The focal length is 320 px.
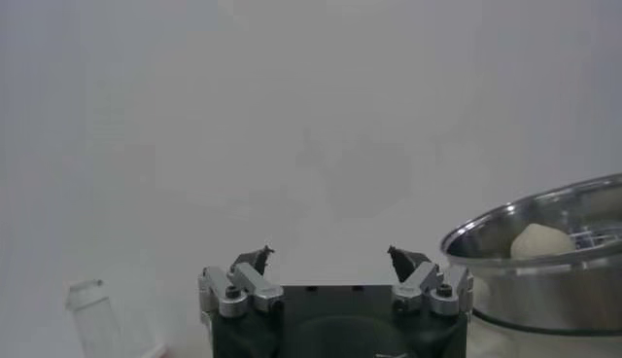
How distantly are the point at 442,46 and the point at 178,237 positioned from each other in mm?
725

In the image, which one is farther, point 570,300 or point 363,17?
point 363,17

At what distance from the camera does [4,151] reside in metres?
0.655

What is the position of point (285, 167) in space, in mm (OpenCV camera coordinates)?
(-59, -27, 701)

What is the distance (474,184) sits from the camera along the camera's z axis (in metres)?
0.738

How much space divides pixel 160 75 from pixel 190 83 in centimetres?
6.1

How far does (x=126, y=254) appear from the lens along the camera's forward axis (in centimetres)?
69.6

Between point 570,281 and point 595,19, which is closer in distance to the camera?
point 570,281

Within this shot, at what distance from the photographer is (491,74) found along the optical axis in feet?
2.341

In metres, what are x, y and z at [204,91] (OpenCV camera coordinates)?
(-0.228, -0.187, 0.675)

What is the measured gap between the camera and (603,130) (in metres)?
0.746

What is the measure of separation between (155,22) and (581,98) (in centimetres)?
96.8

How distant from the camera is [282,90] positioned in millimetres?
688

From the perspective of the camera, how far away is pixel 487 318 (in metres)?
0.347

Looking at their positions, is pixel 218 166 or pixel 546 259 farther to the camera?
pixel 218 166

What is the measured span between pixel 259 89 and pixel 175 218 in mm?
335

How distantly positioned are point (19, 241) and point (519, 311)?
35.51 inches

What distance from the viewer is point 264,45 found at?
67.7 centimetres

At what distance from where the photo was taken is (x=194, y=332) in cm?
72.4

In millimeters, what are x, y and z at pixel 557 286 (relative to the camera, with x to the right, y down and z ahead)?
(217, 94, 281)

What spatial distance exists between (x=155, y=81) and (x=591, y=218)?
80.3 centimetres
